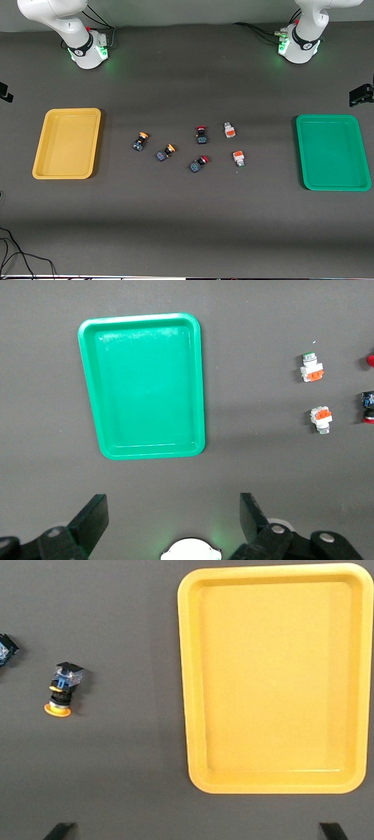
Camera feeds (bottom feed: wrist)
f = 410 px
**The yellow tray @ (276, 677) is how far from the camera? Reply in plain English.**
About 607 millimeters.

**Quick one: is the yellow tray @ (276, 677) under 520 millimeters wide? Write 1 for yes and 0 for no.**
1

